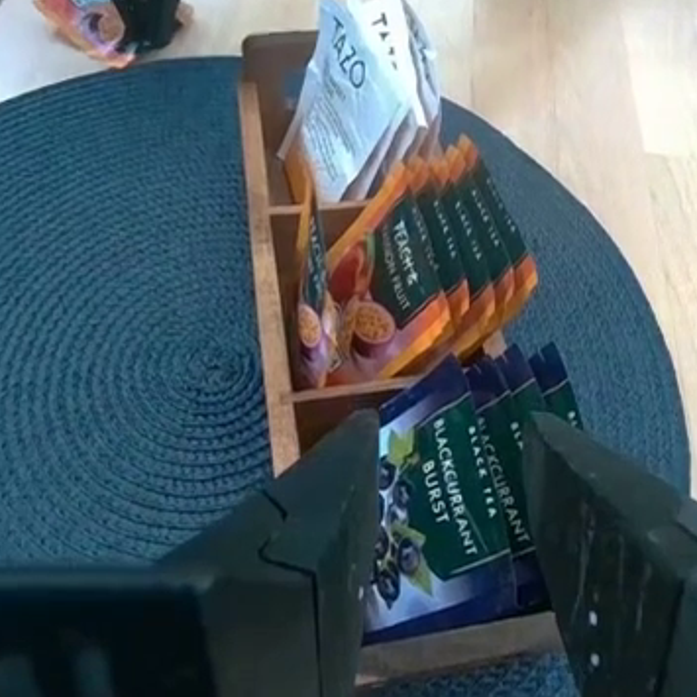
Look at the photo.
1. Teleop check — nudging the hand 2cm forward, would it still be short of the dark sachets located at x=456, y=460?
Yep.
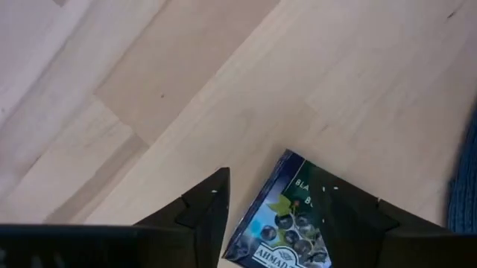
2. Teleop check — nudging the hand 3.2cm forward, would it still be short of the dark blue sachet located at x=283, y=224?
Nope.
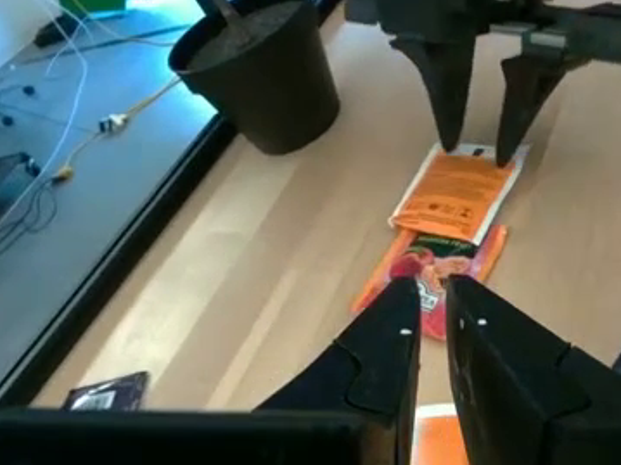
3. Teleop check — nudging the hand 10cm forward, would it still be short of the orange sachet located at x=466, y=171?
Yep.
